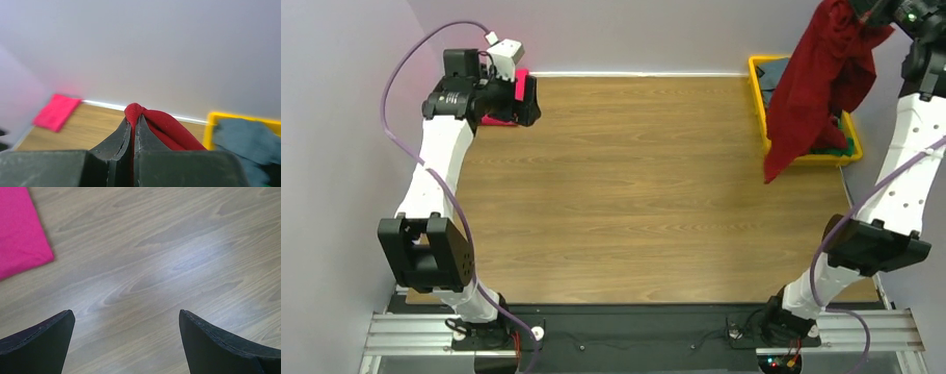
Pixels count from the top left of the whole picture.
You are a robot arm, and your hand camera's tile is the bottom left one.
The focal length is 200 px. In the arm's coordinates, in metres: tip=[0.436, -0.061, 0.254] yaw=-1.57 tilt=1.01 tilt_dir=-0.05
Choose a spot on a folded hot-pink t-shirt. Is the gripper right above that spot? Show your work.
Folded hot-pink t-shirt: at (2, 225)
Going straight down, the gripper lands at: (123, 314)
Offset right in the image ≈ -0.219 m
Offset up in the image ≈ 0.164 m
Image right, in the arm's axes = (cos(yaw), sin(yaw)) = (cos(-1.57), sin(-1.57)) = (0.001, -1.000)
Image up, in the arm's axes = (-sin(yaw), cos(yaw)) = (1.000, 0.001)
Move = offset right · image right + offset up · image up = -0.219 · (0.001, -1.000) + 0.164 · (1.000, 0.001) = (0.164, 0.219) m
Target = tip + move = (0.436, -0.061) + (0.164, 0.219) = (0.600, 0.158) m
Length of the move = √(0.164² + 0.219²) = 0.274 m
Lined up (within 0.02 m)? 0.274 ≥ 0.02, so no
